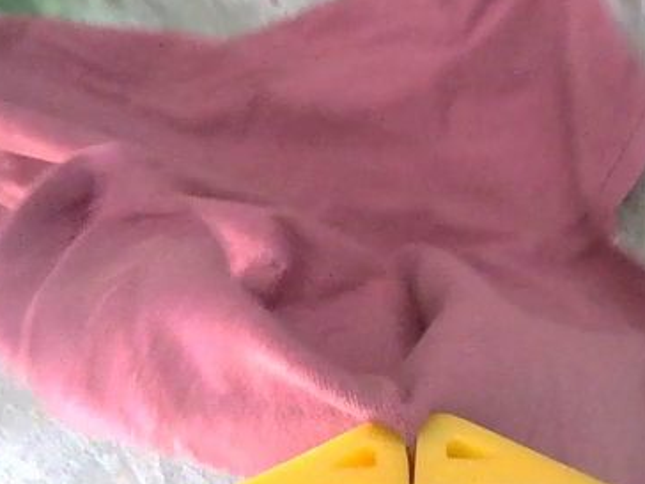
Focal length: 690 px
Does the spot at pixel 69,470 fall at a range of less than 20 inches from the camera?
Yes
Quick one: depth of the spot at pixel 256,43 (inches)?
18.0 inches
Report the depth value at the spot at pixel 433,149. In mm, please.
389 millimetres
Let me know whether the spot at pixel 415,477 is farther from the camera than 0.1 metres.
No
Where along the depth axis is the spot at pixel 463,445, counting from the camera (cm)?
8.3 centimetres
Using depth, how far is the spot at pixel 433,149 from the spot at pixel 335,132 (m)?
0.061 metres
